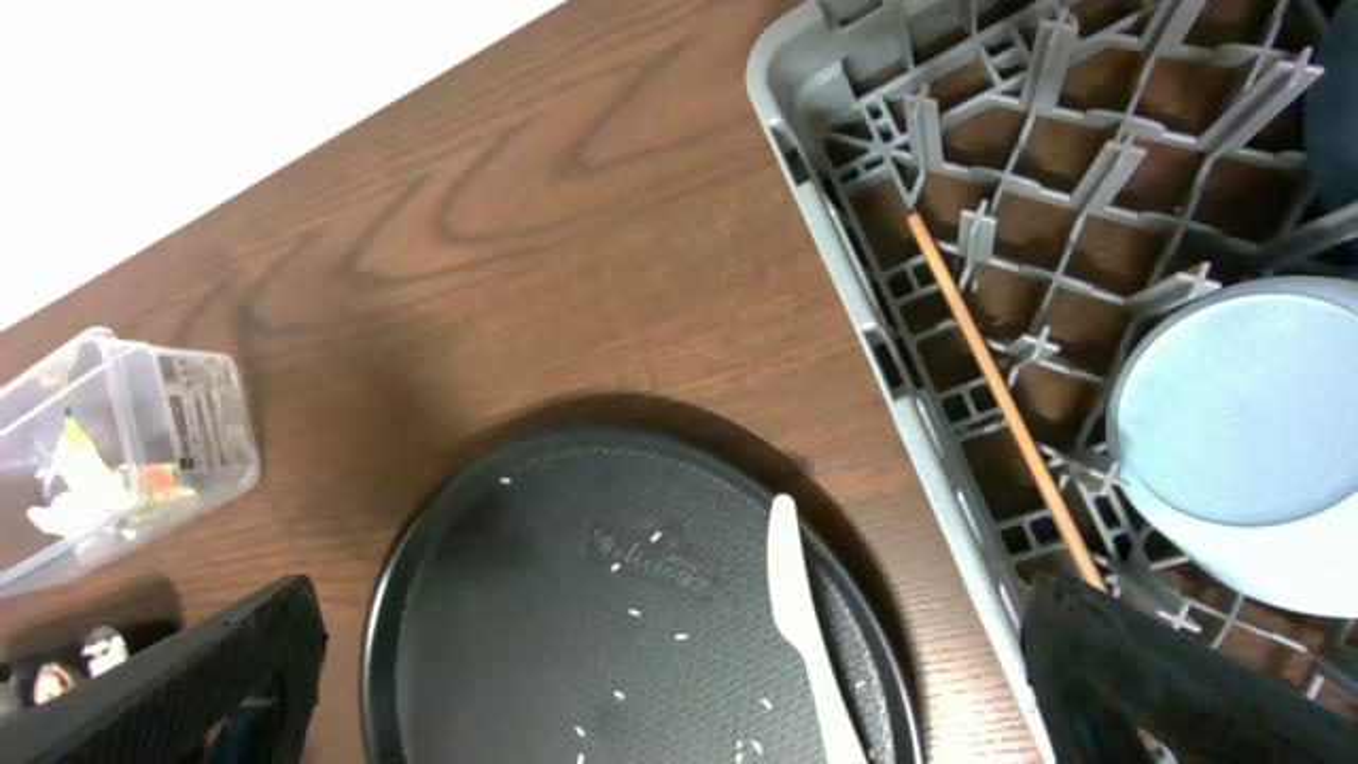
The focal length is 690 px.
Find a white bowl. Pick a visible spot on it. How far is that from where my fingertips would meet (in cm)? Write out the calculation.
Where the fingertips would meet: pixel (671, 631), depth ~ 9.5 cm
White bowl: pixel (1233, 404), depth ~ 22.9 cm
Ahead = object depth - fingertip depth = 22.9 - 9.5 = 13.4 cm
Right of the fingertips ~ 18.9 cm
Down from the fingertips ~ -2.6 cm
Straight-line distance = sqrt(ahead**2 + right**2 + down**2) = sqrt(13.4**2 + 18.9**2 + (-2.6)**2) = 23.3 cm
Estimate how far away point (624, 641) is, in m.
0.410
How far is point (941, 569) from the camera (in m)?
0.348
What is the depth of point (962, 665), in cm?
34.3
